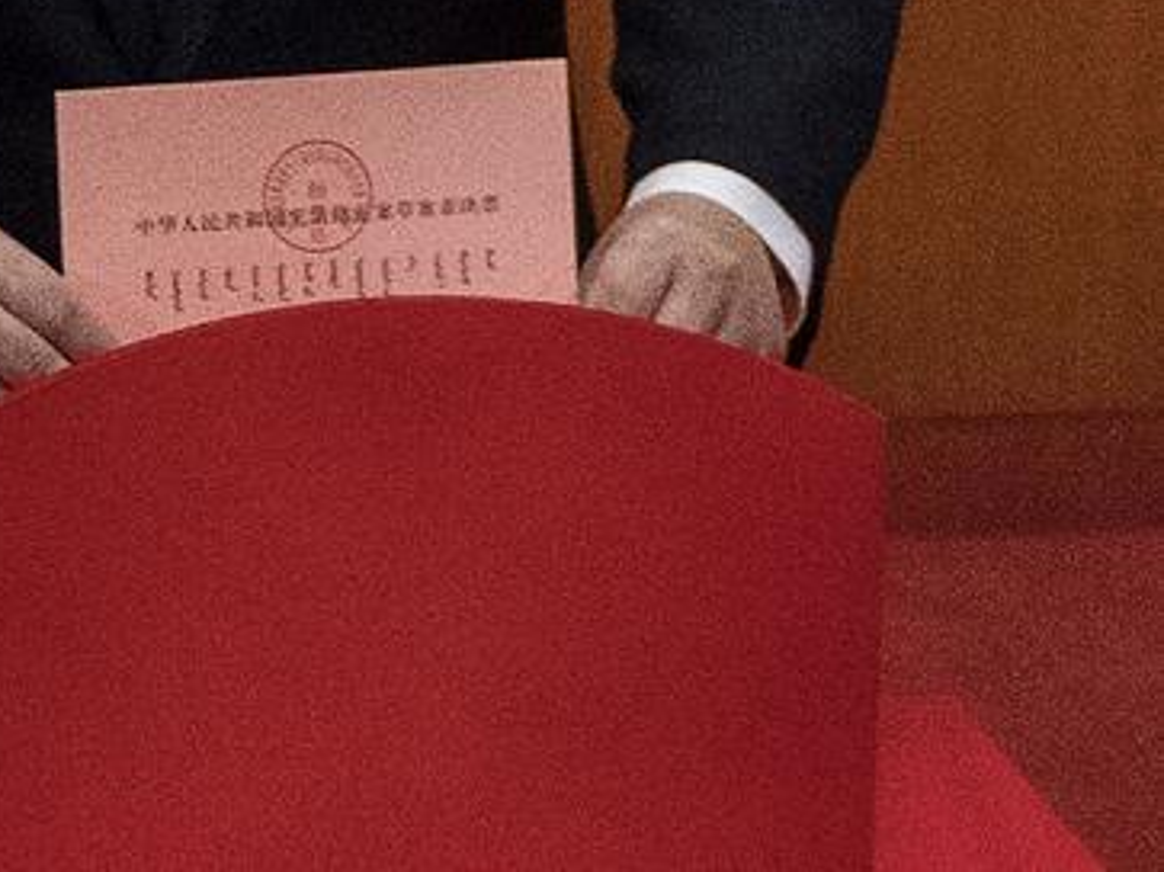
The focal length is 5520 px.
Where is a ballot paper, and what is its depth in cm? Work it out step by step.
Position in the image: (315, 190)
Opposite edges: (65, 209), (572, 177)
Size in the image = sqrt((572 - 65)^2 + (209 - 177)^2) = 508 px
Actual size: about 17.5 cm
Distance from the camera = focal length * actual size / size in the image = 5520 * 17.5 / 508 = 190.2 cm
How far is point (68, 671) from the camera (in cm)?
179.6
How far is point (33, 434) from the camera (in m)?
1.78
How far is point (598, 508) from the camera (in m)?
1.81
